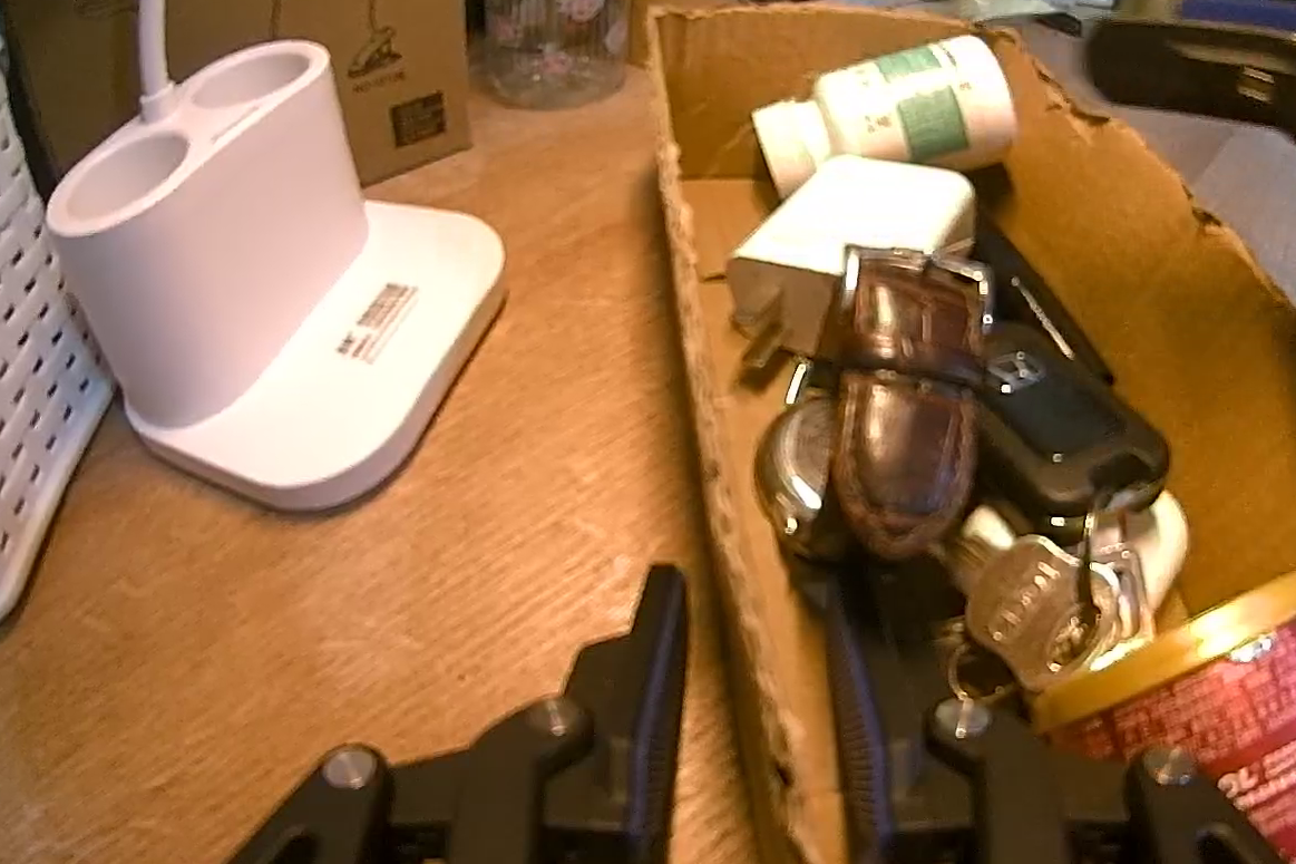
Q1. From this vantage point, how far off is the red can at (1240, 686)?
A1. Measured from the camera, the red can at (1240, 686) is 7.1 cm away.

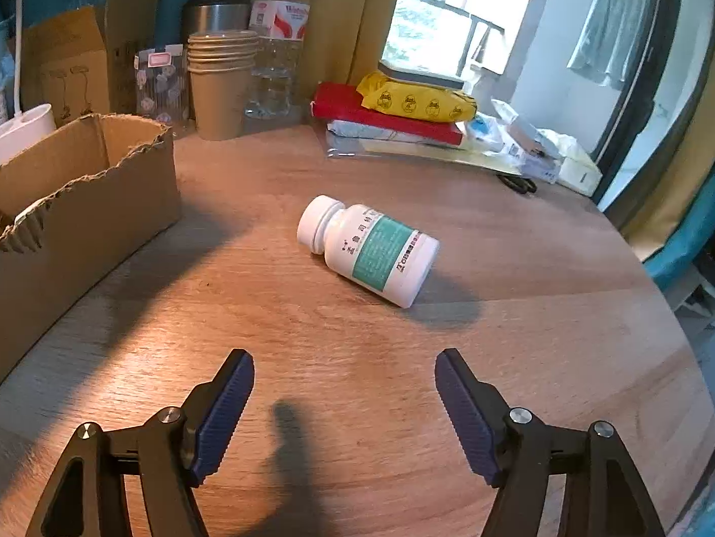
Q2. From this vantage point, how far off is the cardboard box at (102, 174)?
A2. Measured from the camera, the cardboard box at (102, 174) is 12.0 cm away.

